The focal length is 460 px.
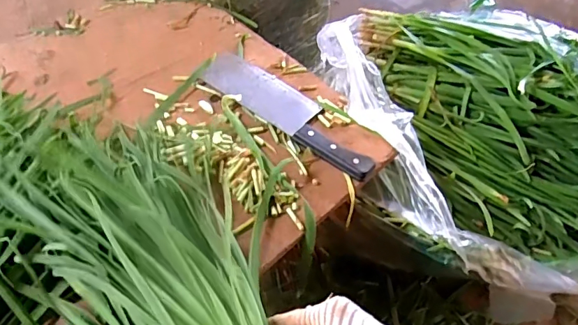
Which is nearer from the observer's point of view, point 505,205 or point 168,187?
point 168,187

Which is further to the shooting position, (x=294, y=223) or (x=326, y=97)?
(x=326, y=97)

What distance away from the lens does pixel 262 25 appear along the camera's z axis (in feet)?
2.64

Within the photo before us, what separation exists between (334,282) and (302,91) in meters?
0.37

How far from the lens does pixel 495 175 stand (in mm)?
642

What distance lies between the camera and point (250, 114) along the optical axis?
58.0cm

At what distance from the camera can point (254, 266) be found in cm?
45.5

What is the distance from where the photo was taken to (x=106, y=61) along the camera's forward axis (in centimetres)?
65.3

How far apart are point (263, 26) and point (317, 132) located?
335 millimetres

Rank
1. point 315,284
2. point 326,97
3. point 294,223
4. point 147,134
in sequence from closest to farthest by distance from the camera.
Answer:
point 294,223 → point 147,134 → point 326,97 → point 315,284

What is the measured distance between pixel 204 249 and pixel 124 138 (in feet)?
0.60

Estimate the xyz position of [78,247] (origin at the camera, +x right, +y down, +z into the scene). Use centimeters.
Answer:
(-19.3, 7.8, 42.3)

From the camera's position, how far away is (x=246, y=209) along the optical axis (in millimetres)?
497

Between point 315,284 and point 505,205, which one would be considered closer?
point 505,205

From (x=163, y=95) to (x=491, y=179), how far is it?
0.46 m

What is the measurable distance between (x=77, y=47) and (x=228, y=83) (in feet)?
0.80

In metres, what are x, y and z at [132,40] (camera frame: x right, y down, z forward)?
(-0.230, -0.179, 0.680)

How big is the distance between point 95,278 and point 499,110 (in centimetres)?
54.8

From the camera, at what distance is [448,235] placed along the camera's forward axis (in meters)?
0.54

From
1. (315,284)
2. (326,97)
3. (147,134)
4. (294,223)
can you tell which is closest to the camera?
(294,223)

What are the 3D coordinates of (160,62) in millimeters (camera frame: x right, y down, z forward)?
(-181, -140, 647)

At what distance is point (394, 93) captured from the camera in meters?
0.69

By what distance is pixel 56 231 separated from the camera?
1.395ft
